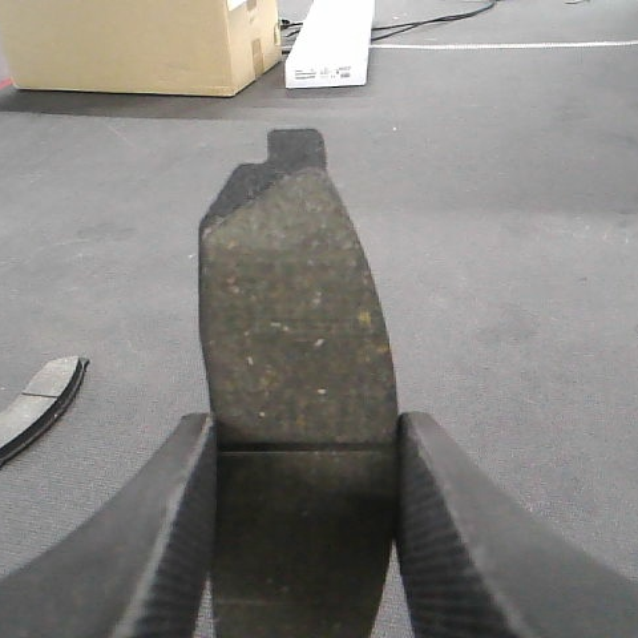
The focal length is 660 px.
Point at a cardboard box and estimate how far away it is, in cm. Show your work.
Position in the image: (181, 47)
Edge pixels: (4, 47), (279, 47)
Span in the image = 279 - 4 = 275 px
Physical span ~ 50.9 cm
Distance from the camera = focal length * physical span / span in the image = 660 * 50.9 / 275 = 122.2 cm
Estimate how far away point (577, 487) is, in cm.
40.2
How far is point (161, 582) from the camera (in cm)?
7.6
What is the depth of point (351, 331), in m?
0.120
